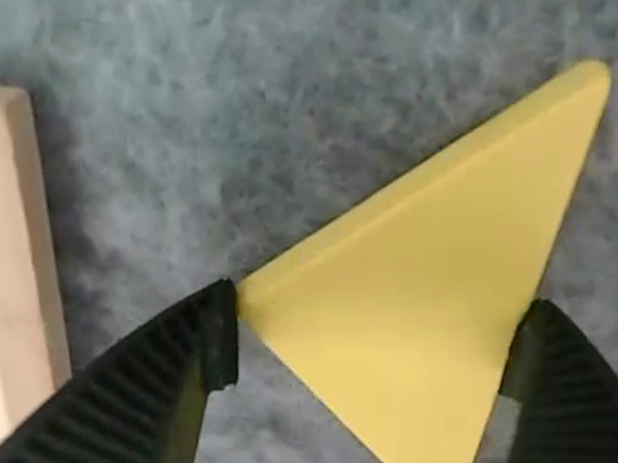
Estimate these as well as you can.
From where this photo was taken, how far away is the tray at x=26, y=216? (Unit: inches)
4.3 inches.
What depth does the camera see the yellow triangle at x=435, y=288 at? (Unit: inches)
4.6 inches.
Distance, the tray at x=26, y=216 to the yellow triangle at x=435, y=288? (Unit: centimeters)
7.0 centimeters.
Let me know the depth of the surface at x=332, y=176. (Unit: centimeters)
11.3 centimeters.
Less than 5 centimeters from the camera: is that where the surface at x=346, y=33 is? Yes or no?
No.
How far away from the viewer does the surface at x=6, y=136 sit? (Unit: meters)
0.102 meters.
